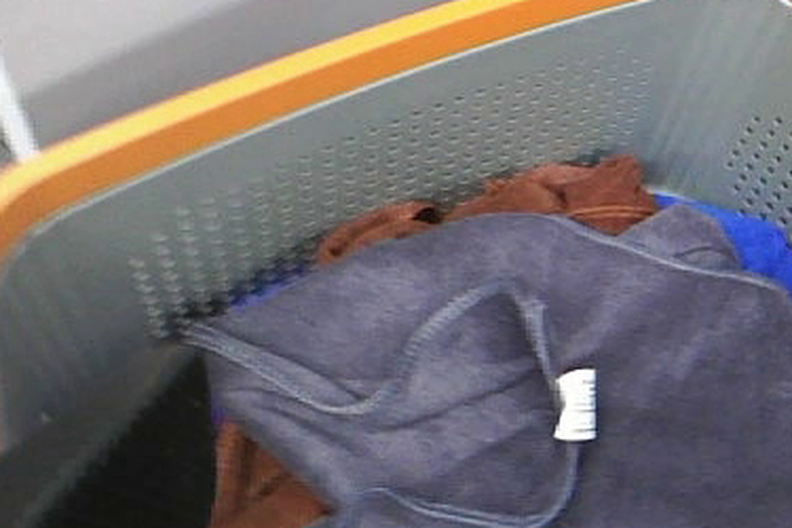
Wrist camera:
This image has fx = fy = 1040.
How far ahead along the tool axis is the blue cloth near (759, 241) from the TCP (mm)? Roughly is fine.
382
Going 680 mm along the direction the fingers point: short of the grey perforated basket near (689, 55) still? Reply YES or NO.
NO.
Current distance from fingertips to the brown cloth near (605, 197) (mm)? Roughly is fine.
395
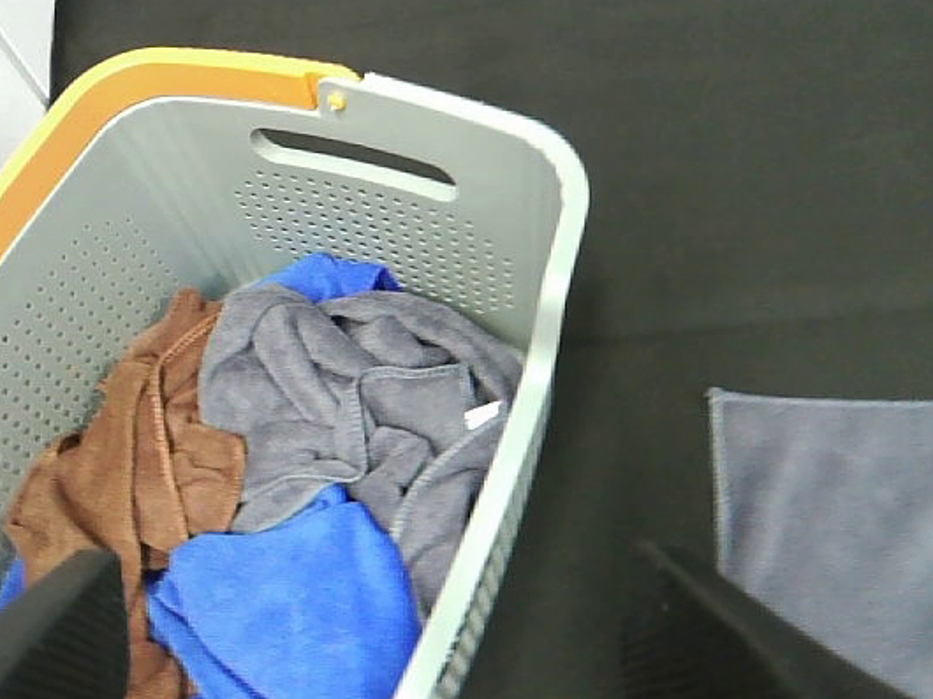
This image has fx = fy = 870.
How far ahead along the tool axis is the blue cloth near (291, 625) from the TCP (mm)? Roughly is fine.
252
Going 200 mm along the direction the fingers point: short of the grey perforated basket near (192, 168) still? Reply YES or NO.
YES.
Current distance from fingertips to the small white tag (mm)? Roughly is fine.
341
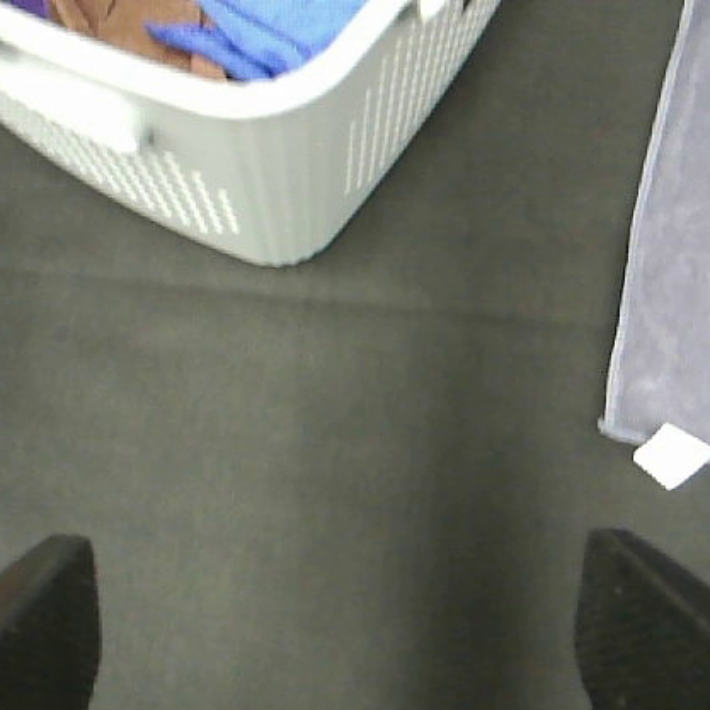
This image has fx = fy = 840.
How far ahead along the tool axis is the blue cloth near (261, 38) from the TCP (mm)? Roughly is fine.
354
Going 200 mm along the direction the fingers point: short of the small white tag still? Reply YES or NO.
YES.
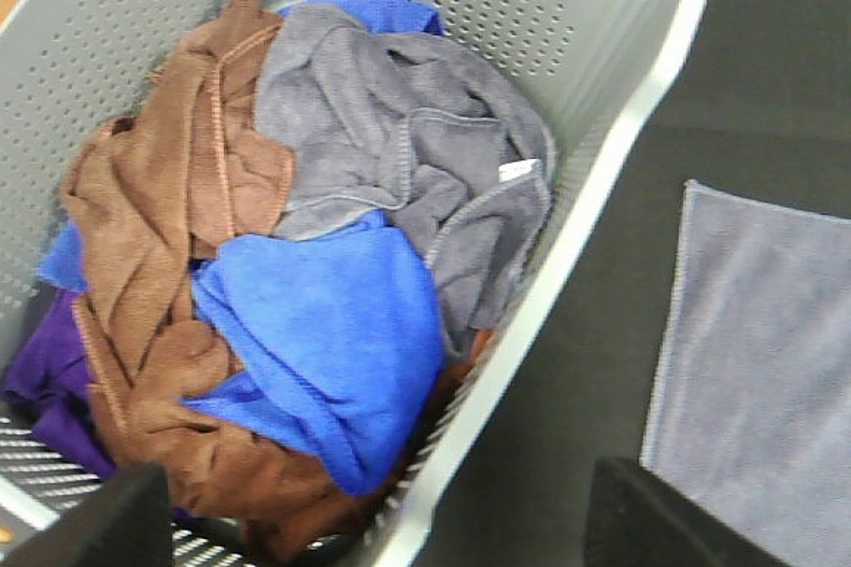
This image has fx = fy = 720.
How far ahead along the tool axis is the towel near (401, 124) from the TCP (mm)? Roughly is fine.
339
Going 200 mm along the direction the fingers point: short of the blue cloth near (329, 317) still? Reply YES or NO.
YES.
